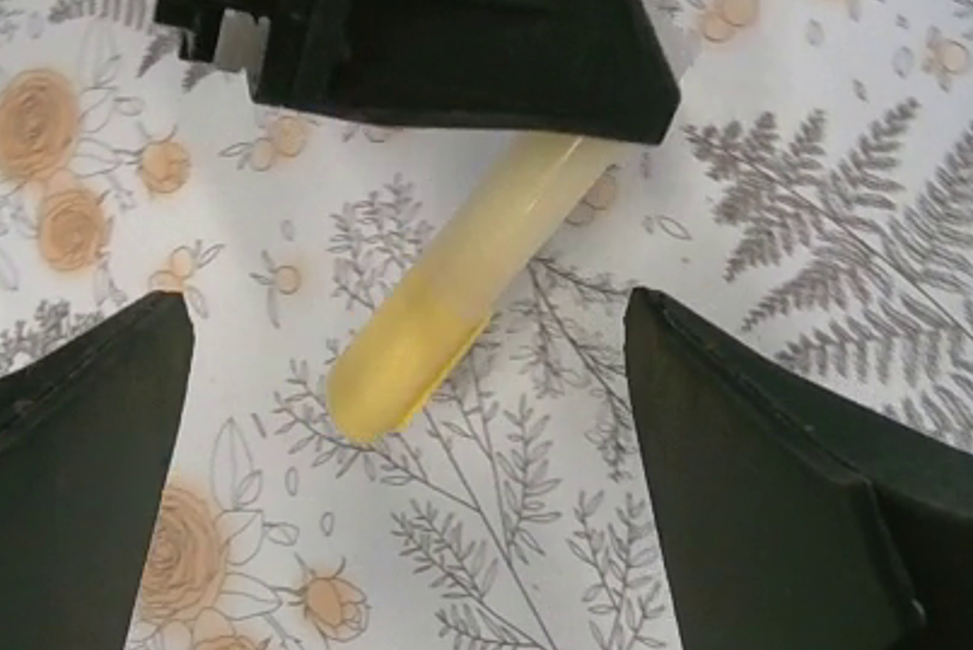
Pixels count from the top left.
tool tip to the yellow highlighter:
6 centimetres
